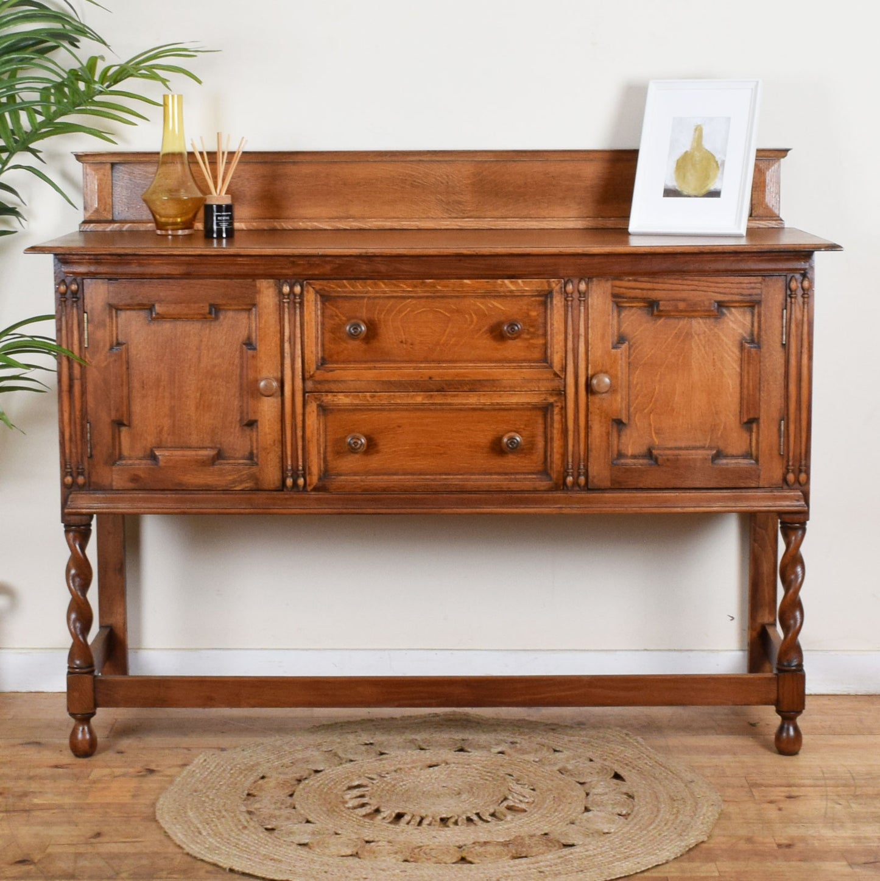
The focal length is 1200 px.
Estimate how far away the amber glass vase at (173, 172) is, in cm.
269.3
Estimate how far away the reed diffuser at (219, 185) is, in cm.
268.6
